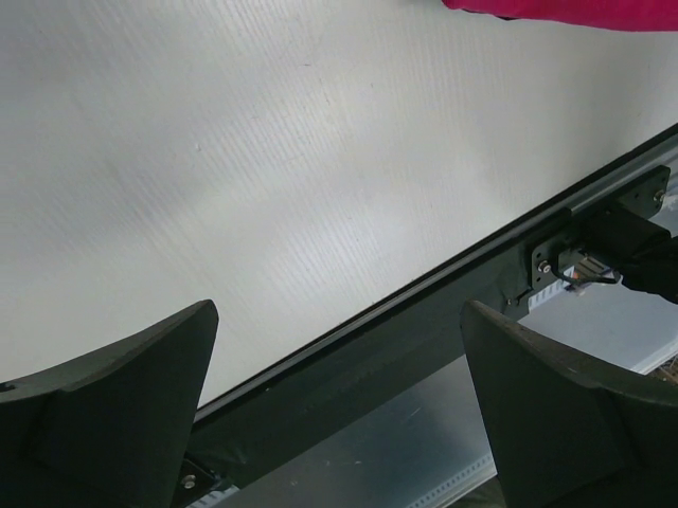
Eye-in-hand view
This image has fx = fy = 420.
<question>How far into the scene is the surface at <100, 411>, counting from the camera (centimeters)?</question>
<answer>about 7.9 cm</answer>
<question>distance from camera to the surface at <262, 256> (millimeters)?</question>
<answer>about 321 mm</answer>
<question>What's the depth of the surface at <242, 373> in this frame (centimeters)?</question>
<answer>about 38.0 cm</answer>
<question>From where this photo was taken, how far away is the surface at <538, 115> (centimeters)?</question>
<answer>about 35.8 cm</answer>
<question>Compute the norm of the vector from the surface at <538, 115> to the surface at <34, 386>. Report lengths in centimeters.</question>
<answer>about 39.3 cm</answer>
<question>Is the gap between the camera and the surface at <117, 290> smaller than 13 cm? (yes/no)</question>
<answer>no</answer>
